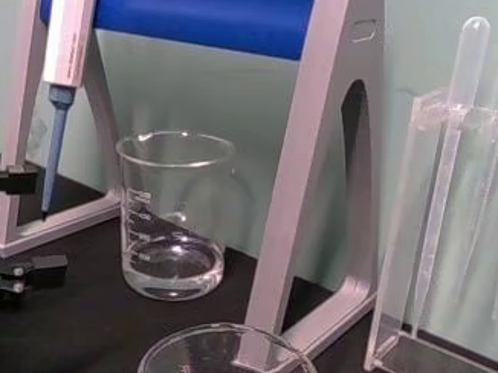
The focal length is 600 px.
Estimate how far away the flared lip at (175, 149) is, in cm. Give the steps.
Real size ≈ 9.3 cm
Opposite edges: (116, 149), (234, 149)
Size in the image = 234 - 116 = 118 px
Depth = focal length × real size / size in the image = 600 × 9.3 / 118 = 47.3 cm
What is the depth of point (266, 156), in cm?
51.9
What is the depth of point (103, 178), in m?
0.684
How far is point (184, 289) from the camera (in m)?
0.483
